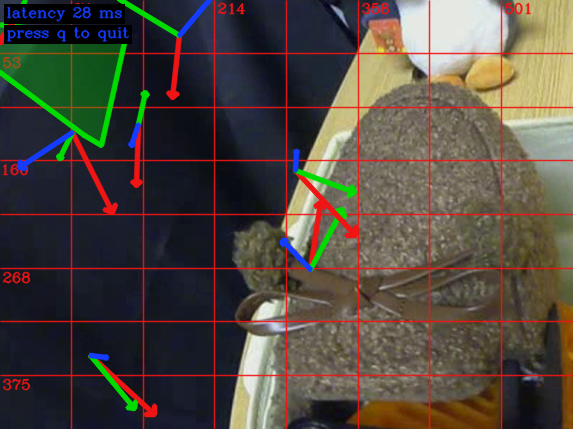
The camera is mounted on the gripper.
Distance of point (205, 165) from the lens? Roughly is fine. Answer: 0.89m
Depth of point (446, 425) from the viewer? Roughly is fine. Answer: 0.09m
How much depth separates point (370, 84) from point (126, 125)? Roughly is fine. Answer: 0.19m
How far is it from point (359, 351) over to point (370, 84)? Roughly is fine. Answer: 0.53m
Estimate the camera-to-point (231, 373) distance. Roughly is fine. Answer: 0.91m
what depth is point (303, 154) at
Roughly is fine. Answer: 0.96m
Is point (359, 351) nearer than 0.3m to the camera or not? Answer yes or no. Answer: yes
